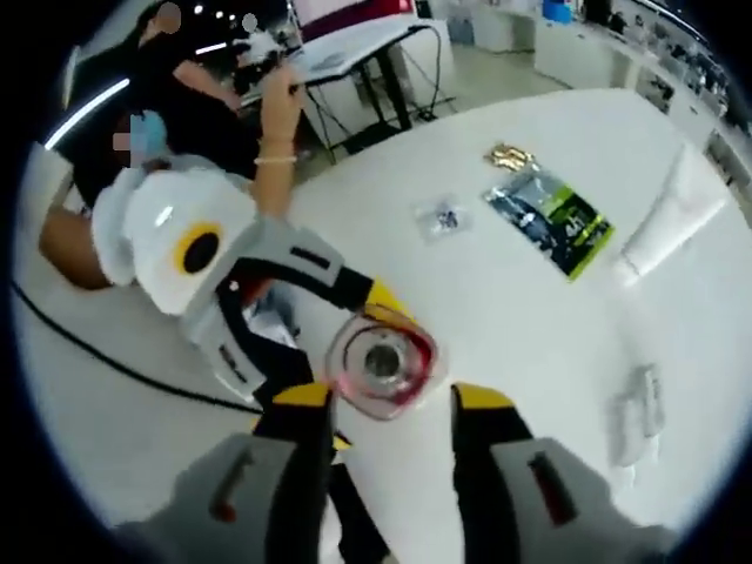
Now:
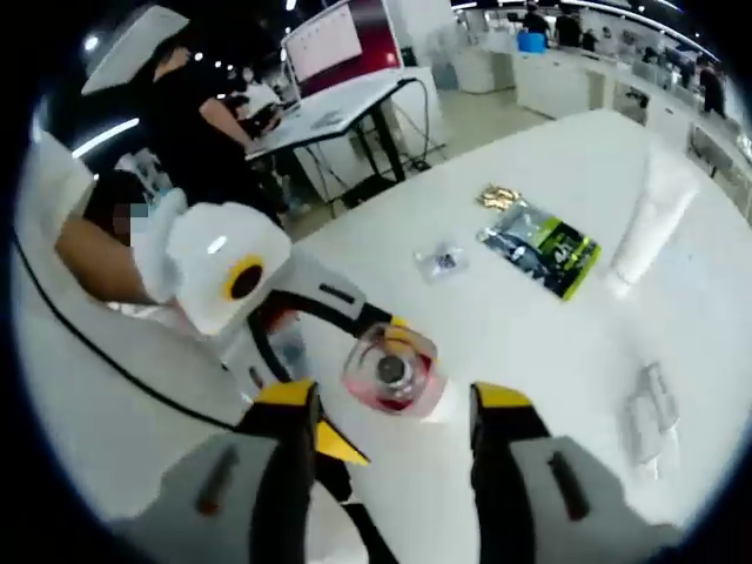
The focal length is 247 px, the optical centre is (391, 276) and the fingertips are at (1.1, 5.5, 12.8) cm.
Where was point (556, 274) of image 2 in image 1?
[564, 248]
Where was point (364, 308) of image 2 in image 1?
[341, 273]
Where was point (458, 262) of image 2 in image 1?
[461, 222]
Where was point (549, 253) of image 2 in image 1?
[559, 224]
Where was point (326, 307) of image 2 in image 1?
[299, 273]
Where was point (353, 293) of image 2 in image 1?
[328, 255]
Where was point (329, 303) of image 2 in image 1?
[302, 269]
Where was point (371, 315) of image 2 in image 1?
[350, 283]
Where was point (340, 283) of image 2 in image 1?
[314, 245]
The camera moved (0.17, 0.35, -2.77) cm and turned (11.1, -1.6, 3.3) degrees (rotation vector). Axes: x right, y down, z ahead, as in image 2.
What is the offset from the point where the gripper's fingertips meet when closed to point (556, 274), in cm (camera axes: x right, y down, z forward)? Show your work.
Match in image 1: (564, 248)
Lens distortion: too large to triangulate
Depth by eye: about 25.5 cm
Right of the camera: about 20.3 cm
Down from the camera: about -0.2 cm
Offset = (right, down, depth) - fingertips = (20.3, -0.2, 25.5) - (1.1, 5.5, 12.8) = (19.2, -5.7, 12.7) cm
If I closed now, would that point be between the fingertips? no
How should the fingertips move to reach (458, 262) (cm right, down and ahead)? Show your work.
Match in image 1: (461, 222)
Lens distortion: small
With the camera's turn undone = (461, 222) rotated by (-11.1, 1.6, -3.3) degrees = (465, 266)
Disparity in x = 465 - 458 = 7 px, too small to triangulate
Depth by eye: about 32.0 cm
Right of the camera: about 9.0 cm
Down from the camera: about -1.8 cm
Offset = (right, down, depth) - fingertips = (9.0, -1.8, 32.0) - (1.1, 5.5, 12.8) = (7.9, -7.3, 19.2) cm
If I closed now, would that point be between the fingertips? no
